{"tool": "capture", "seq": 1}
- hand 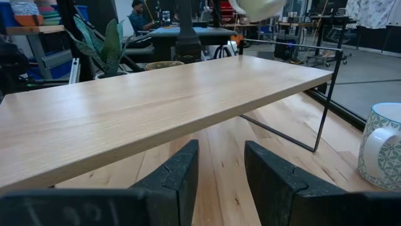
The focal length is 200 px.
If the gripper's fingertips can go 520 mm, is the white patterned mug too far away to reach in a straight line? no
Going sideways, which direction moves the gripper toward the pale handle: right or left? right
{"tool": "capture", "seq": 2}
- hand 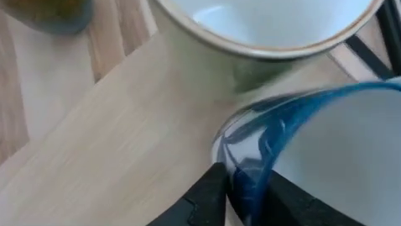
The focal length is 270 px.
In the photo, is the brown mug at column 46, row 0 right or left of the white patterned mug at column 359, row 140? left
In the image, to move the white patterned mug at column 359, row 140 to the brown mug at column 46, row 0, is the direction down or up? up
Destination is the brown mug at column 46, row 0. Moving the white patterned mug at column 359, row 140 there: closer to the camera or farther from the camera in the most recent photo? farther
